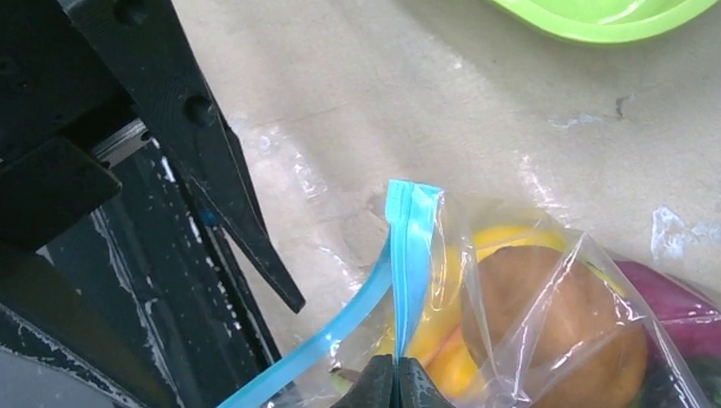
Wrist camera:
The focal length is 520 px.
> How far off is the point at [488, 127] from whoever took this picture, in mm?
309 millimetres
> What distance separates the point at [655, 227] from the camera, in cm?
28.0 centimetres
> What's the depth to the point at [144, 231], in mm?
368 millimetres
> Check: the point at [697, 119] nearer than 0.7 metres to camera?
Yes
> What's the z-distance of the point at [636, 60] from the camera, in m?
0.286 metres
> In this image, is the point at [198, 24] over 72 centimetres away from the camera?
No
